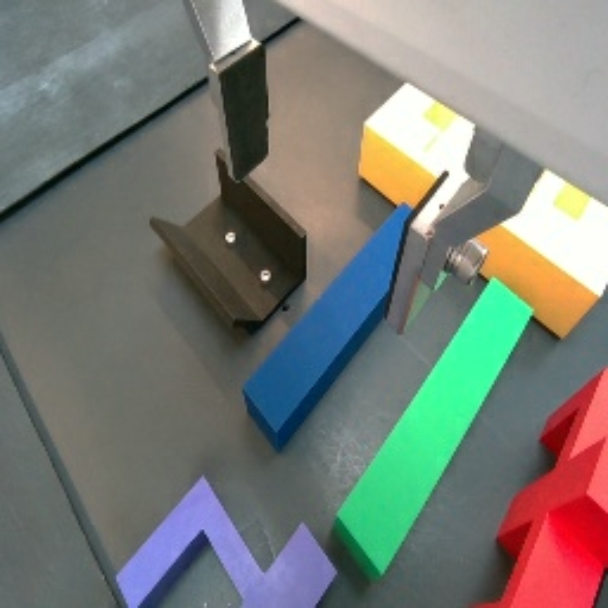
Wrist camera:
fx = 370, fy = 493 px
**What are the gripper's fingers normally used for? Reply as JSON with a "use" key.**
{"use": "grasping and holding objects"}

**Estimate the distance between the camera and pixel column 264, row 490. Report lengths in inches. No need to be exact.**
Approx. 11 inches

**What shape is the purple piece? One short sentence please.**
It's a zigzag with sharp angular bends.

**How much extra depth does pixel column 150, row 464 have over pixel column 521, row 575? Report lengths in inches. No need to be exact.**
Approx. 3 inches

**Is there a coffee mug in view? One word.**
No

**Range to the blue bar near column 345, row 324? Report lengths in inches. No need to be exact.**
Approx. 11 inches

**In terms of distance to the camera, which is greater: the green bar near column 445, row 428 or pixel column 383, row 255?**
Pixel column 383, row 255

